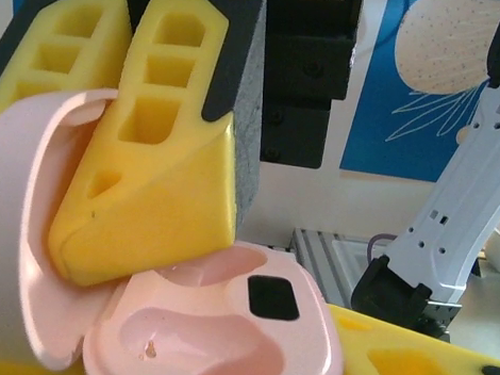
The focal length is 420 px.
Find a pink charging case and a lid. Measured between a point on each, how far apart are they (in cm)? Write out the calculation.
Pink charging case: at (220, 339), depth ≈ 6.7 cm
Lid: at (27, 315), depth ≈ 5.5 cm
Offset in the image plane ≈ 2.7 cm
Depth offset = 6.7 - 5.5 = 1.2 cm
Total distance = √(offset in the image plane² + depth offset²) = √(2.7² + 1.2²) = 3.0 cm
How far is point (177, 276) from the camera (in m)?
0.084
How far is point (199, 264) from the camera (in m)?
0.087
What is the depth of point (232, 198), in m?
0.078
